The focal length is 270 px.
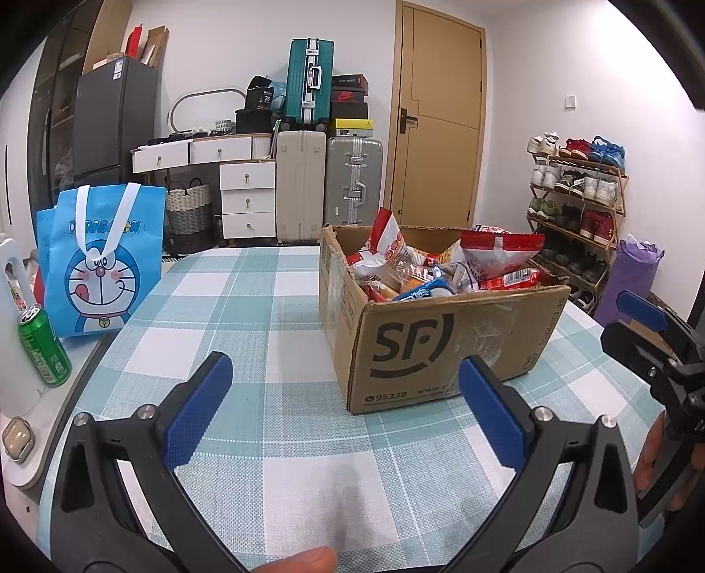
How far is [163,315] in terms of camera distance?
0.312 meters

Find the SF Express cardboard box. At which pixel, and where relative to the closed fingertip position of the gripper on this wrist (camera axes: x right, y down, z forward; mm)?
[445, 347], offset (76, 18, 58)

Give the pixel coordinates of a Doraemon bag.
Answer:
(103, 260)

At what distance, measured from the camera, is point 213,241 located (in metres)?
1.935

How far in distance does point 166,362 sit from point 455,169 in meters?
3.207

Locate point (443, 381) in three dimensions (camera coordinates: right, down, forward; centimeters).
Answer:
(8.4, 8.9, 21.0)

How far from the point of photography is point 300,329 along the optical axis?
0.320 metres

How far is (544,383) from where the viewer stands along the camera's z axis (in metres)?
0.230

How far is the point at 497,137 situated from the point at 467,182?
27.61 inches

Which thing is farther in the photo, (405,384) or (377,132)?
(377,132)

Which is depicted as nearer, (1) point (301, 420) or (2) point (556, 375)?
(1) point (301, 420)

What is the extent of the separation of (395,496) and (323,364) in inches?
5.99

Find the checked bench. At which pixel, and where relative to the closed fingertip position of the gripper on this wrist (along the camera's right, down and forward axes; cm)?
(247, 287), offset (-15.2, -1.9, 27.5)

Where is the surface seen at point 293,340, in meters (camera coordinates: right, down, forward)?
(-0.059, 0.073, 0.300)

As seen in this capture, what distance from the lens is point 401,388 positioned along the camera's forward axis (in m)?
0.203

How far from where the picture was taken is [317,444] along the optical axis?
0.603ft

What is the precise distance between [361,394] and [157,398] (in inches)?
7.60

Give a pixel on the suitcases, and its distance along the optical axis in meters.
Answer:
(346, 182), 1.809 meters

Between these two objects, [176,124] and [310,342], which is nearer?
[310,342]

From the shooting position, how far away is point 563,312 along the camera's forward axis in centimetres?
36.5

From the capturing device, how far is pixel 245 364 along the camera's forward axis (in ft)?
0.843
